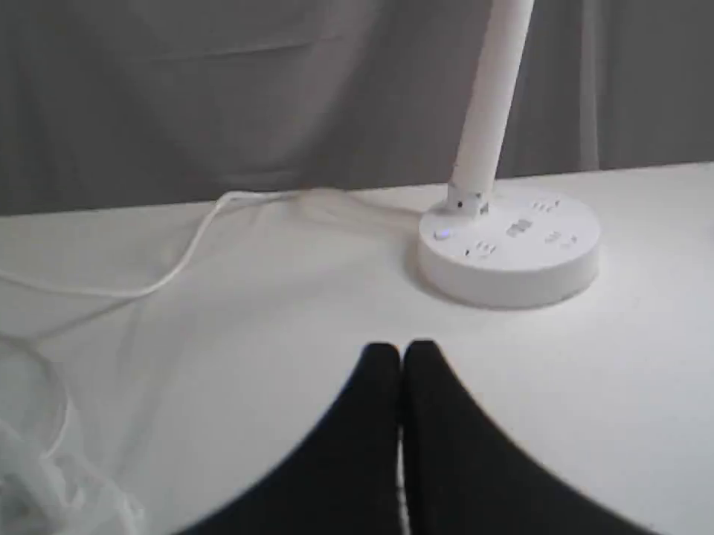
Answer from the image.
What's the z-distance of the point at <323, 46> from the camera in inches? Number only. 49.3
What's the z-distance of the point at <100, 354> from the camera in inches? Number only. 19.5
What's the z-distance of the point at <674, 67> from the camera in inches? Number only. 46.3
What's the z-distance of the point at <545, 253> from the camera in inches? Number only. 19.4
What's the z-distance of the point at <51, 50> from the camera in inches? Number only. 49.2
